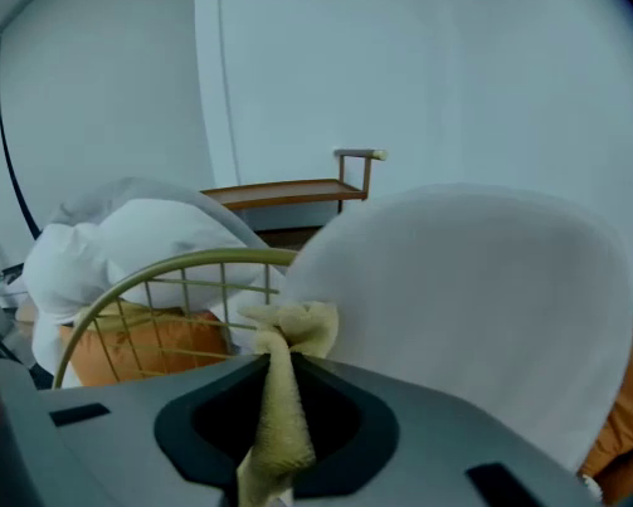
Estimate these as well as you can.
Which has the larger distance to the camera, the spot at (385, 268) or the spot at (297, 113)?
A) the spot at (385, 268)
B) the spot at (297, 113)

B) the spot at (297, 113)

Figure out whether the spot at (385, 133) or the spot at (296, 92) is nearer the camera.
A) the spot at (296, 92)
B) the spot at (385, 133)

A) the spot at (296, 92)

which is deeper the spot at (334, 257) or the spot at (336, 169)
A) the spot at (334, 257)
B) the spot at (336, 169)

B) the spot at (336, 169)

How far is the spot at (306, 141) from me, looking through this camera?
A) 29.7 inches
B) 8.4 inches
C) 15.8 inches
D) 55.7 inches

A) 29.7 inches

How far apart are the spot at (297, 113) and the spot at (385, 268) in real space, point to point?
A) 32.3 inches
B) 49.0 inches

A) 32.3 inches

